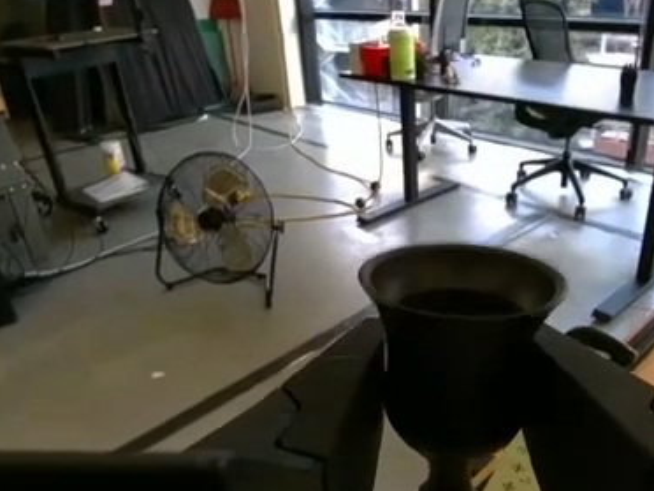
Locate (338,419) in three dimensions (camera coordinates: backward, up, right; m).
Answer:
(-0.067, -0.020, 0.002)

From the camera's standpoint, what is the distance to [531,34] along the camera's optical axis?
3.020 metres

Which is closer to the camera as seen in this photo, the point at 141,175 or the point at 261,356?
the point at 261,356

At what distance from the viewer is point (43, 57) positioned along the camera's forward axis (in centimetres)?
289.4

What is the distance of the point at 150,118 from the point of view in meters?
4.877

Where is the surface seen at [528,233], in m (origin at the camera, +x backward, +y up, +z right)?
(-2.817, 0.063, 1.034)

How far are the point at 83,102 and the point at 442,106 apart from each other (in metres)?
2.569

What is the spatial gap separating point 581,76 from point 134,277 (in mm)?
2237

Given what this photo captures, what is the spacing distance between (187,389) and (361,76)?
1.584m

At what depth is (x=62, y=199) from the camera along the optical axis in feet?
11.341

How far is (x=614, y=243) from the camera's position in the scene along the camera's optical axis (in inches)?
103.37

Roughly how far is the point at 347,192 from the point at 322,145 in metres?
0.959

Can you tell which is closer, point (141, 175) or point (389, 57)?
point (389, 57)

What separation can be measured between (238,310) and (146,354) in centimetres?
40.1

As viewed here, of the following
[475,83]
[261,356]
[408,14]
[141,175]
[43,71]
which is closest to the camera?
[261,356]

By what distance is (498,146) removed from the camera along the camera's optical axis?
4.015m

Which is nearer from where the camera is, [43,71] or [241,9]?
[43,71]

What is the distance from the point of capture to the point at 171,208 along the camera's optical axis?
2572mm

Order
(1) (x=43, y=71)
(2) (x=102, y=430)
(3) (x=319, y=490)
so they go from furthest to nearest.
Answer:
(1) (x=43, y=71) → (2) (x=102, y=430) → (3) (x=319, y=490)

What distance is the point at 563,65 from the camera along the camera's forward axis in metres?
2.576

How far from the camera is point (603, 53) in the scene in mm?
3402

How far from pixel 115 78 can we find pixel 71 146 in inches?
37.15

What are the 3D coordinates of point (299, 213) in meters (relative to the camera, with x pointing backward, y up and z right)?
(-3.292, 0.181, -0.143)
